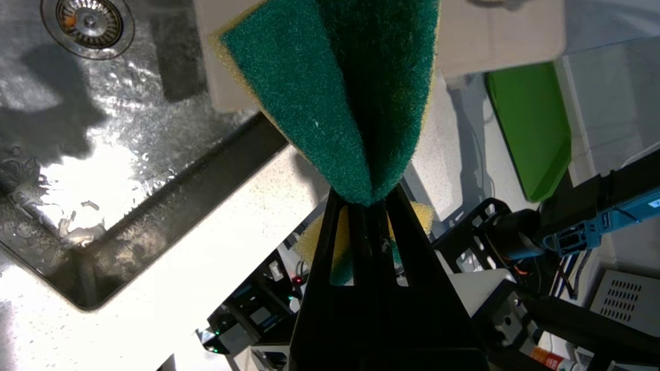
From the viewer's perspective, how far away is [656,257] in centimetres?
107.5

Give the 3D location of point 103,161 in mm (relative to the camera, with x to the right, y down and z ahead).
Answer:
(-350, -38, 566)

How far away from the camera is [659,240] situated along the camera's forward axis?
3.410ft

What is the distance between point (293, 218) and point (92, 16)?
1.315 feet

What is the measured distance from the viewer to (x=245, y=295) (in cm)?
110.2

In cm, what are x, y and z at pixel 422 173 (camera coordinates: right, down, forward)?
(17.7, -2.3, 71.0)

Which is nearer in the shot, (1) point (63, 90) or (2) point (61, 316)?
(2) point (61, 316)

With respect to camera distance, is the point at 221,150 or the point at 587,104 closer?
the point at 221,150

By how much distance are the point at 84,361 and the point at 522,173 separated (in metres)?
0.91

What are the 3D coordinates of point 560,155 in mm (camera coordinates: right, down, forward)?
(628, -80, 989)

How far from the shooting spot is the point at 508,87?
2.739ft

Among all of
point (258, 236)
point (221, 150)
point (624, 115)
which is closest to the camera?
point (258, 236)

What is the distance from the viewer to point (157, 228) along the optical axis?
1.872ft

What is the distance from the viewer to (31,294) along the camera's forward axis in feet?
1.15

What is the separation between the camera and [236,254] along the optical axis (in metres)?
0.47

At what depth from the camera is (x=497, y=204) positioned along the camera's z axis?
2.421 feet

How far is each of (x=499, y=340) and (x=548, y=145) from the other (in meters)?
0.79

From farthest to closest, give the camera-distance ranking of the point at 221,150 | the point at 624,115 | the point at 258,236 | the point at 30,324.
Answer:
1. the point at 624,115
2. the point at 221,150
3. the point at 258,236
4. the point at 30,324

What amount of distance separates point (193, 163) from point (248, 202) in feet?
0.71

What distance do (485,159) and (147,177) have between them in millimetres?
671

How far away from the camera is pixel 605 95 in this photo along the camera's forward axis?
91.0 centimetres

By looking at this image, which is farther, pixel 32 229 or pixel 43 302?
pixel 32 229

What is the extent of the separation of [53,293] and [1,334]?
0.05 m
